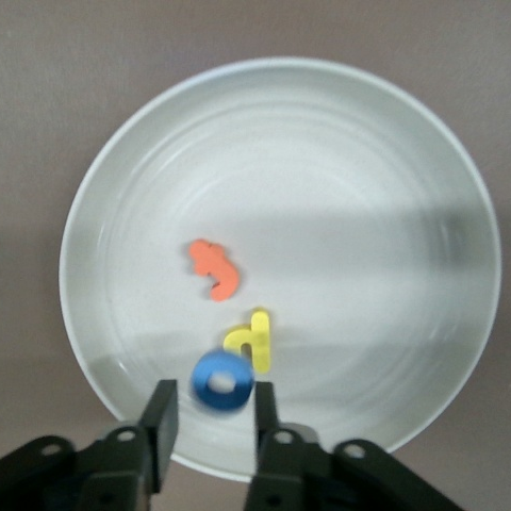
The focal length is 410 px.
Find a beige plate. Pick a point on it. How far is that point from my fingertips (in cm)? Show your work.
Where the fingertips would meet: pixel (217, 407), depth ≈ 16.4 cm
Beige plate: pixel (348, 138), depth ≈ 18.9 cm
Ahead = object depth - fingertip depth = 18.9 - 16.4 = 2.5 cm
Right of the fingertips ≈ 5.9 cm
Down from the fingertips ≈ -11.4 cm
Straight-line distance = √(ahead² + right² + down²) = √(2.5² + 5.9² + (-11.4)²) = 13.1 cm
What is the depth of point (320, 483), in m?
0.11
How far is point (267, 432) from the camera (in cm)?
12.1
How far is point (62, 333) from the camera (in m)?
0.21
